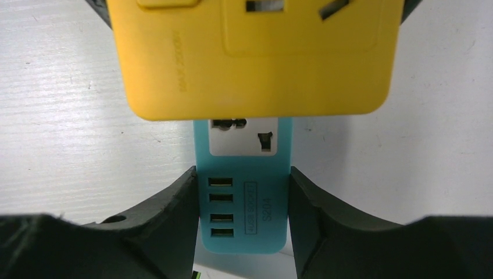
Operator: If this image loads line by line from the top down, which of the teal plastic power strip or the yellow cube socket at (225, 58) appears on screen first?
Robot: The yellow cube socket
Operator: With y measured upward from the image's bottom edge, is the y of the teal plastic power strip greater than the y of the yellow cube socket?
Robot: No
